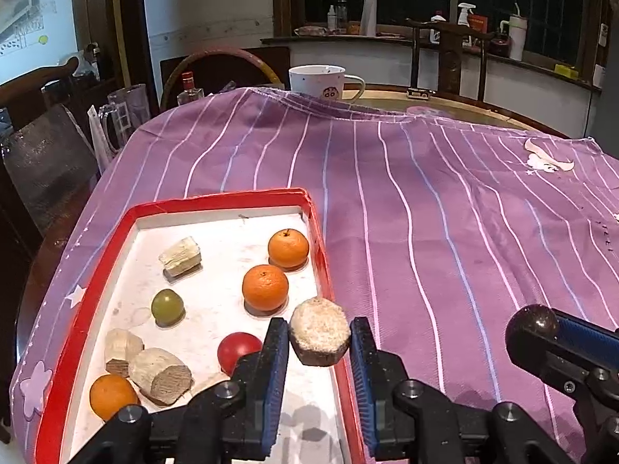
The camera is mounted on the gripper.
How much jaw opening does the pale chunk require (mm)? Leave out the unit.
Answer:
22
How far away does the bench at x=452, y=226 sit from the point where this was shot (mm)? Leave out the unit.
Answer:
326
